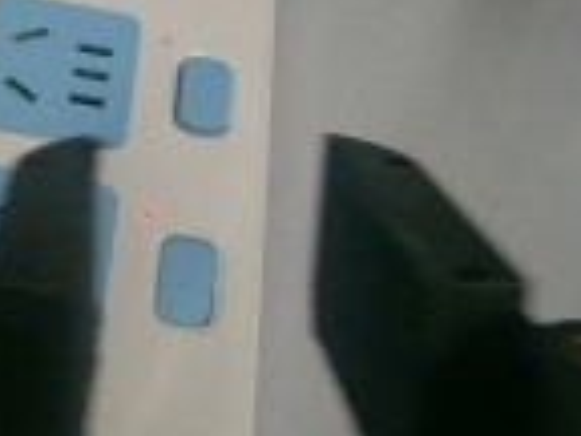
Is the point at (6, 369) in front of the point at (175, 224), as seen from the camera? Answer yes or no.
Answer: yes
Is the point at (18, 288) in front of the point at (498, 167), as seen from the camera? Answer yes or no.
Answer: yes
Is the point at (546, 195) in front of the point at (119, 58), as seen from the camera? Answer yes or no.
Answer: no
Say the depth of the point at (203, 264). Measure in centimetres. Just the number.
Answer: 17.8
Estimate the distance that separates the point at (203, 264) and the point at (175, 224). Measure in centimetres. Just the number.
Answer: 1.0
